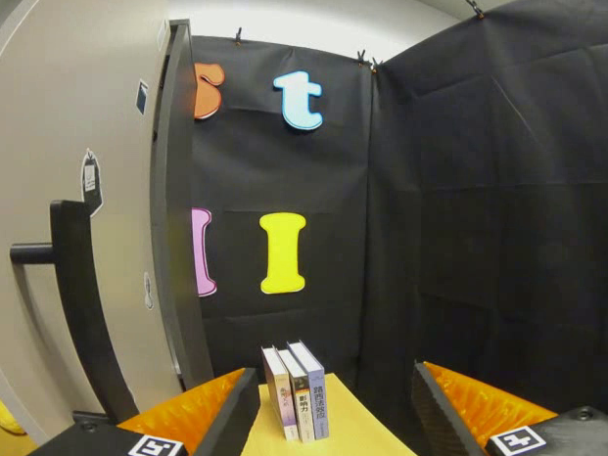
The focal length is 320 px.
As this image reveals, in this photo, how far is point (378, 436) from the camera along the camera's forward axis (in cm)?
51.3

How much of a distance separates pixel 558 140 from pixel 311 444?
889 millimetres

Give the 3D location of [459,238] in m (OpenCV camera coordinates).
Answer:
(0.402, 0.030, 0.740)

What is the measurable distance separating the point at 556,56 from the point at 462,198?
0.486 m

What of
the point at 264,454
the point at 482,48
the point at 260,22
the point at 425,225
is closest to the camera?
the point at 264,454

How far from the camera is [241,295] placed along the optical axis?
3.194 feet

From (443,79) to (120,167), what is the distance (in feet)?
2.866

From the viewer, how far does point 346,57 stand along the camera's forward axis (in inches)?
43.78

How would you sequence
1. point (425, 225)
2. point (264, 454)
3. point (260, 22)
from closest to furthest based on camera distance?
point (264, 454)
point (425, 225)
point (260, 22)

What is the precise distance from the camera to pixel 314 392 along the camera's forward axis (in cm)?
52.7

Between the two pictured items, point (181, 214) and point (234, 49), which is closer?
point (181, 214)

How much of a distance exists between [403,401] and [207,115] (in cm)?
127.4

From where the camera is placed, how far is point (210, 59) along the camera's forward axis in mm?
903

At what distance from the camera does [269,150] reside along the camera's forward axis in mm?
997

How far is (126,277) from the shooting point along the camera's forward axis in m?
0.262

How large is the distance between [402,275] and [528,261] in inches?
18.30

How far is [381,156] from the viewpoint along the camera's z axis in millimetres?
1070

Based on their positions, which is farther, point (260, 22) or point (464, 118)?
point (260, 22)

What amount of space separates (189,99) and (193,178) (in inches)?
16.33

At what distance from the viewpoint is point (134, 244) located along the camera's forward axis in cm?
29.5

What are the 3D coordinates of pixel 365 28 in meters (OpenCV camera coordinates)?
(0.265, -1.061, 1.168)

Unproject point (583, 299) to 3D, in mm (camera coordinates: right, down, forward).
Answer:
(533, 160, 409)

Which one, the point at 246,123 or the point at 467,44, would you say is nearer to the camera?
the point at 467,44
